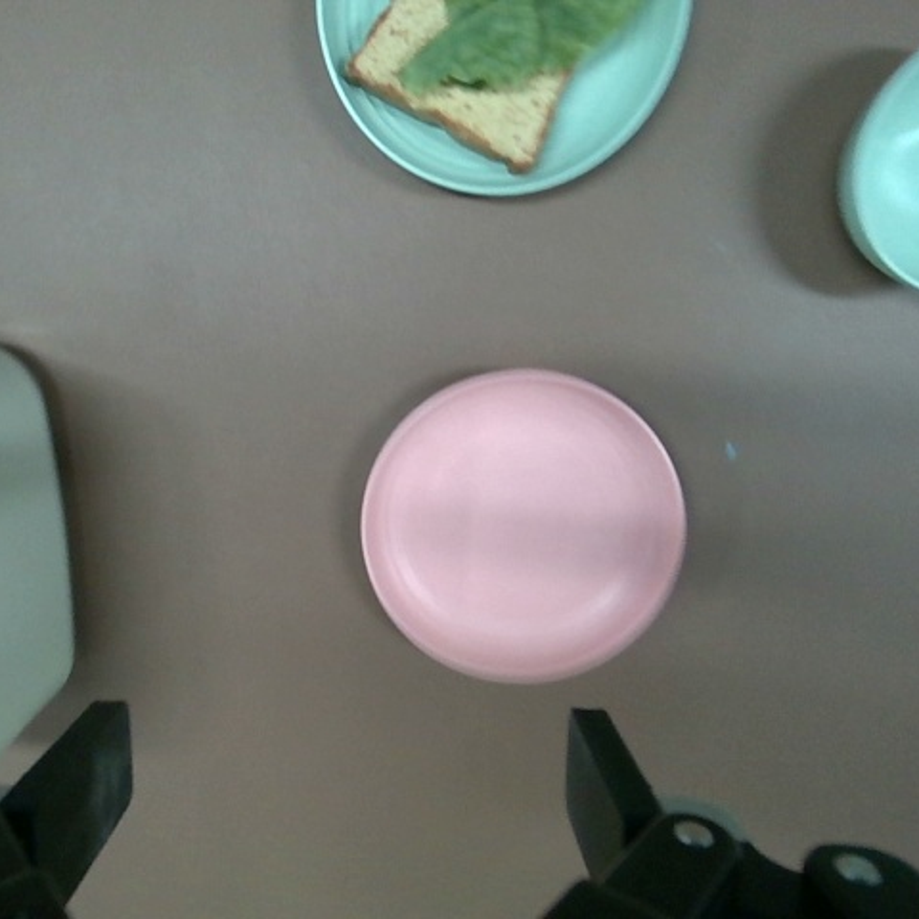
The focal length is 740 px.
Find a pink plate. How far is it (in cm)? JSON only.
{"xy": [525, 508], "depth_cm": 48.1}
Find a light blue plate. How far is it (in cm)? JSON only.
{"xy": [613, 94], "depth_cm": 41.5}
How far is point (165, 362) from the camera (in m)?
0.471
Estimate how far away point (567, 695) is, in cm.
51.2
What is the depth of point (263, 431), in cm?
47.9
